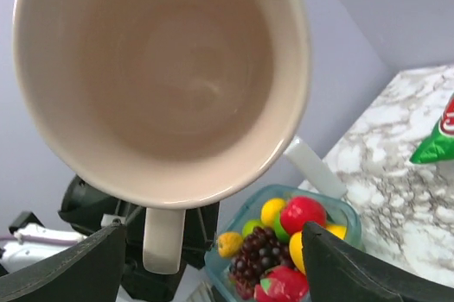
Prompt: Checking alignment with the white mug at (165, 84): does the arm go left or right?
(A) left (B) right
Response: (A) left

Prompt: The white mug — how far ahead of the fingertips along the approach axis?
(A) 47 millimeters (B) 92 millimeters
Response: (A) 47 millimeters

